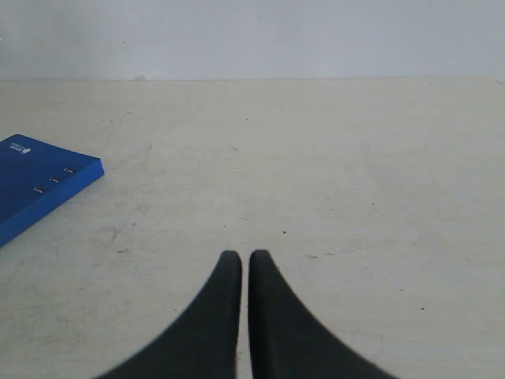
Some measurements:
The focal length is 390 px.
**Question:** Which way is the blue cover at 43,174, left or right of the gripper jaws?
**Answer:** Left.

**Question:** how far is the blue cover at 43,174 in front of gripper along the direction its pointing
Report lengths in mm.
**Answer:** 283 mm.

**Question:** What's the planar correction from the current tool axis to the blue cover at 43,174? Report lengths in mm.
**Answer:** 213 mm to the left and 71 mm down.

